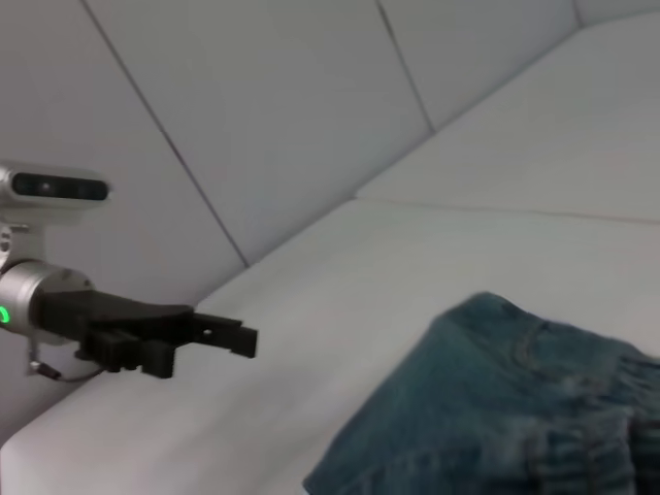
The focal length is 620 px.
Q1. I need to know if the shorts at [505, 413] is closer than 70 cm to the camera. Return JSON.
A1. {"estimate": true}

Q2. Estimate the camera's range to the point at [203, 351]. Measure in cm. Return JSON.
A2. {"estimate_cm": 75.1}

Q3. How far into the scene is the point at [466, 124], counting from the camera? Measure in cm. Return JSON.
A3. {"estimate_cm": 104.8}

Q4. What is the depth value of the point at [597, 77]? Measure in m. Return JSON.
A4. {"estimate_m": 0.925}

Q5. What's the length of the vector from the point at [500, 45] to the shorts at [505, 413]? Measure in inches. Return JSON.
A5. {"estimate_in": 34.4}

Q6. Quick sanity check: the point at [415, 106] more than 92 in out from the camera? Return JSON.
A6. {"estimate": false}

